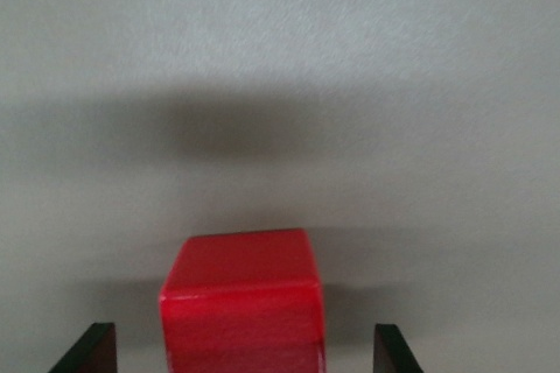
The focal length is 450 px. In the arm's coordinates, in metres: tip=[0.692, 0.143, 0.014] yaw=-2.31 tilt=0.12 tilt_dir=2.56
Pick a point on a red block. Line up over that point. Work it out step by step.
Red block: at (244, 330)
Spot straight below the gripper: (245, 335)
Error right in the image: about 0.001 m
Error up in the image: about 0.014 m
Image right, in the arm's axes = (cos(yaw), sin(yaw)) = (cos(-2.31), sin(-2.31)) = (-0.674, -0.739)
Image up, in the arm's axes = (-sin(yaw), cos(yaw)) = (0.739, -0.674)
Move = error right * image right + error up * image up = 0.001 * (-0.674, -0.739) + 0.014 * (0.739, -0.674) = (0.010, -0.010) m
New position = tip + move = (0.692, 0.143) + (0.010, -0.010) = (0.702, 0.133) m
Length of the move = sqrt(0.010^2 + (-0.010)^2) = 0.014 m
Lined up to begin with (within 0.02 m)? 0.014 < 0.02, so yes
